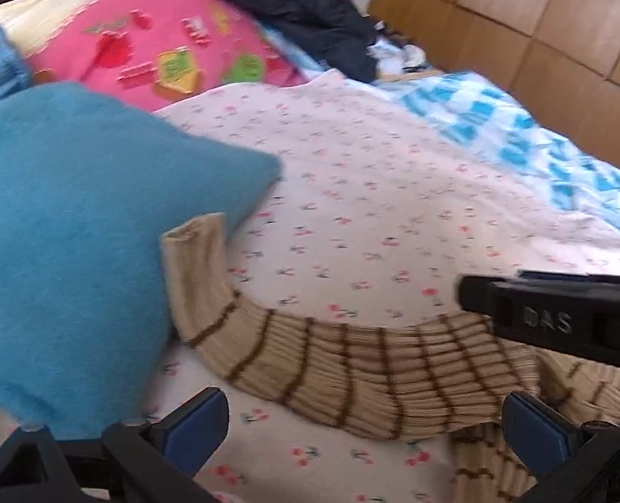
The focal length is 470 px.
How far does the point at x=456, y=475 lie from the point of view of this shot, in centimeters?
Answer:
23.1 cm.
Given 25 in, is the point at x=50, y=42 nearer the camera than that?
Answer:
Yep.
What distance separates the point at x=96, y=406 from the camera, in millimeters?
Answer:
188 mm.
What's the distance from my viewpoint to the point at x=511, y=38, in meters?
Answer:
1.978 m.
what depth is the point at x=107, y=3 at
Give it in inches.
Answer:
19.0 in.
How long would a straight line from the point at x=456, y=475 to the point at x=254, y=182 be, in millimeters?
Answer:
267 mm.
